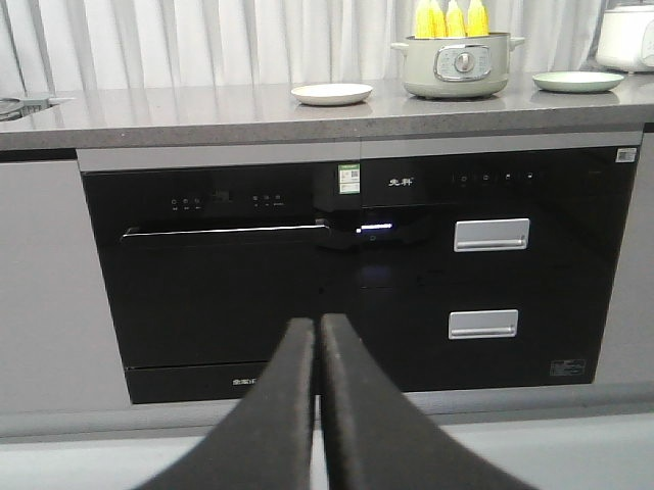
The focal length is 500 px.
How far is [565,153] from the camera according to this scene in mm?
1063

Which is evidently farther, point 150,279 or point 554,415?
point 554,415

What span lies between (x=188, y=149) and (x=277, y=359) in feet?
3.269

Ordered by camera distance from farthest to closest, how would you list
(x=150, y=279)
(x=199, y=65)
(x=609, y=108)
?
(x=199, y=65)
(x=150, y=279)
(x=609, y=108)

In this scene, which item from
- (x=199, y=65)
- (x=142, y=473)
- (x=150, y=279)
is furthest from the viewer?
(x=199, y=65)

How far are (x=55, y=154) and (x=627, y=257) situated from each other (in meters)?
1.261

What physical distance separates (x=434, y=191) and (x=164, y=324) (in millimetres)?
689

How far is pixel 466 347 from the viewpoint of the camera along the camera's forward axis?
1.254m

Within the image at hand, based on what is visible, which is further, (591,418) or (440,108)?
(591,418)

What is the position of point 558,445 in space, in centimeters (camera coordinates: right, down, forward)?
(59.6, 54.3, 125.3)

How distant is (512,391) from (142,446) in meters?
0.956

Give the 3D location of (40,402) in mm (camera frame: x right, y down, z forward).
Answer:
(-676, 438, 1255)

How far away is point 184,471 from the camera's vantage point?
0.062 metres

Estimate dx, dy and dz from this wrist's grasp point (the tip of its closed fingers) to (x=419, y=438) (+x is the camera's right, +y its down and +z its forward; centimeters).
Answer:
(1.4, -0.1, -5.0)

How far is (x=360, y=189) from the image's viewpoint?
3.556 ft

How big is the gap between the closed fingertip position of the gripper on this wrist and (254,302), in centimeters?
107.7

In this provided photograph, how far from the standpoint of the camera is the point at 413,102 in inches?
45.31

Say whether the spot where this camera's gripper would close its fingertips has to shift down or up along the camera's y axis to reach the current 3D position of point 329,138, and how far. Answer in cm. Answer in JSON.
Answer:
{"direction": "up", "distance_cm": 20.7}

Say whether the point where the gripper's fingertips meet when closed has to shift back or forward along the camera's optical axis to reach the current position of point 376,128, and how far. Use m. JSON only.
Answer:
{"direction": "forward", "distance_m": 0.902}

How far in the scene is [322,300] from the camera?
1.186 metres

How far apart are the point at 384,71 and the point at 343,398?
160.5 cm

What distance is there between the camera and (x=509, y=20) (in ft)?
5.048

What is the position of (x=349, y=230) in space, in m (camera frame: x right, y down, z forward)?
(0.076, 0.012, 1.119)

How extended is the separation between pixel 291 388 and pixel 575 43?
178.4cm

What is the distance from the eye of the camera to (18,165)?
1036 mm

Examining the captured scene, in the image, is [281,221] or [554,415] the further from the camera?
[554,415]

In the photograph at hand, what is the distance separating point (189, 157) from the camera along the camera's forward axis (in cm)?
104.6
